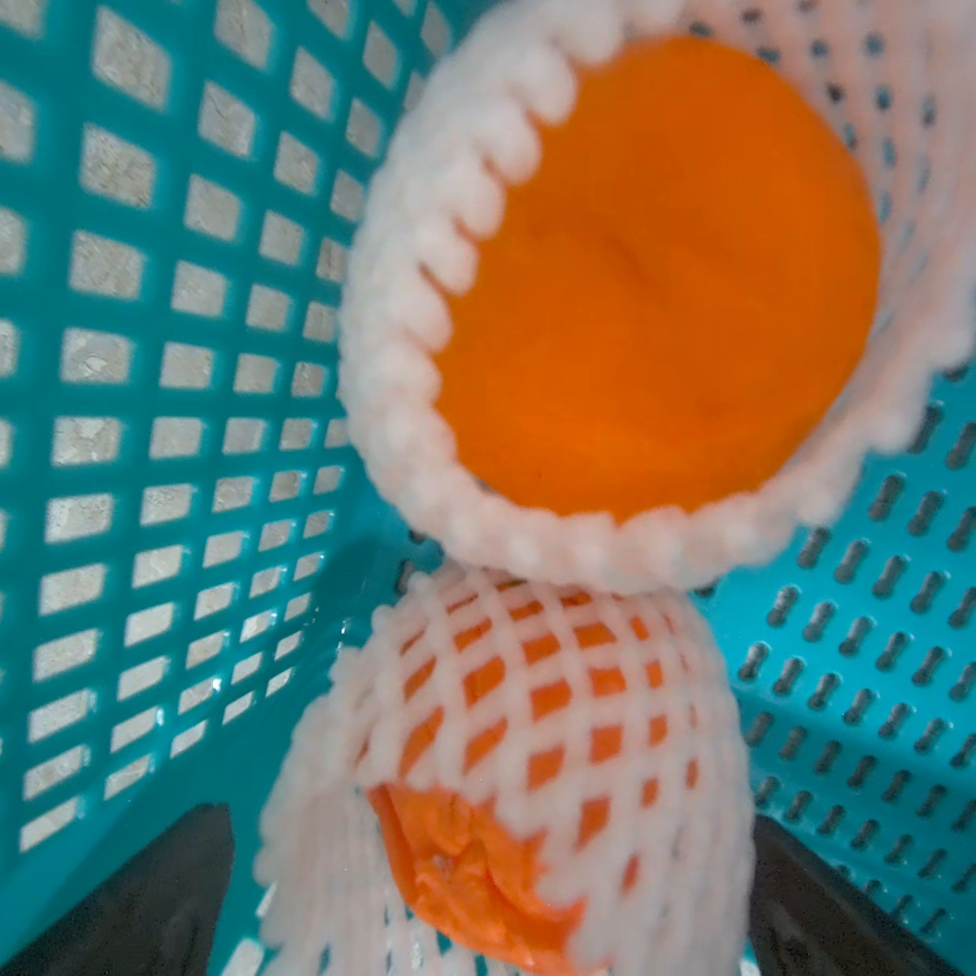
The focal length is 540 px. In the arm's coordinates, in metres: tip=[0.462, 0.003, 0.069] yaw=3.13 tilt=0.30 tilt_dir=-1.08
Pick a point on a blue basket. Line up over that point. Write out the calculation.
Blue basket: pixel (70, 530)
Where the gripper would land: (490, 821)
Error right in the image: about -0.057 m
Error up in the image: about 0.051 m
Image right, in the arm's axes = (cos(yaw), sin(yaw)) = (cos(3.13), sin(3.13)) = (-1.000, 0.012)
Image up, in the arm's axes = (-sin(yaw), cos(yaw)) = (-0.012, -1.000)
Move = error right * image right + error up * image up = -0.057 * (-1.000, 0.012) + 0.051 * (-0.012, -1.000) = (0.056, -0.052) m
Goal = tip + move = (0.462, 0.003) + (0.056, -0.052) = (0.518, -0.049) m
Distance to move = sqrt(0.056^2 + (-0.052)^2) = 0.076 m
Lined up before moving (within 0.02 m)? 0.076 >= 0.02, so no
